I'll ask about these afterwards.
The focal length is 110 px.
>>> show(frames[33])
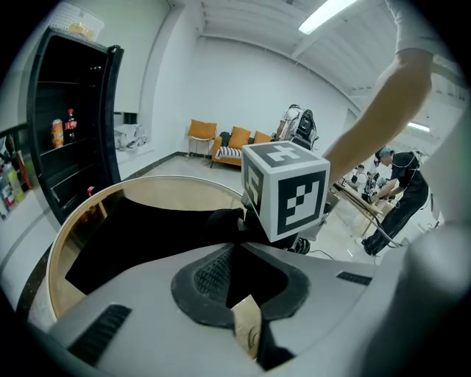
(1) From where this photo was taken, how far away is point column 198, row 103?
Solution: 6.2 feet
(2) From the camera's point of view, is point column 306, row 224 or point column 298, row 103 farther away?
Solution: point column 298, row 103
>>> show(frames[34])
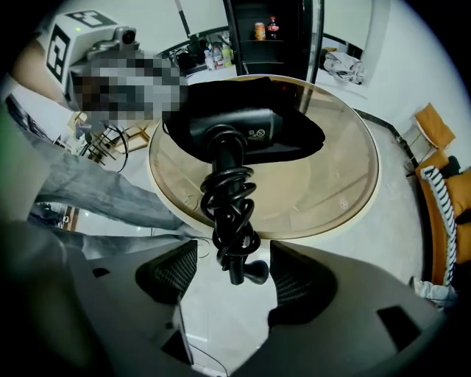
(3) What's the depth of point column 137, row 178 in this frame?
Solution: 2.7 feet
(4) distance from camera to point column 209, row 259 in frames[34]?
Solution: 1.5 feet
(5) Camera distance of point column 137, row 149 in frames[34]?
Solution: 3.2 feet
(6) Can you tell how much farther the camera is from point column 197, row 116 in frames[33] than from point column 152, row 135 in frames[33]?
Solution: 2.6 feet
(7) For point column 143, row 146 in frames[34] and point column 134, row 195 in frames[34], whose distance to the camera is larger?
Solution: point column 143, row 146 in frames[34]
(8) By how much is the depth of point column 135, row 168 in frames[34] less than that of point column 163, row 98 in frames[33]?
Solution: 1.0 feet
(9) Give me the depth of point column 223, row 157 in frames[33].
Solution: 5.8 feet
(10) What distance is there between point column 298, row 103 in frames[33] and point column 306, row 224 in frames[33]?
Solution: 9.7 feet
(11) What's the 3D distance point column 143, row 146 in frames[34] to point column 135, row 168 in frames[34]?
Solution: 0.8 feet
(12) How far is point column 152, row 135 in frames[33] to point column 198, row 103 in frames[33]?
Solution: 4.1 feet
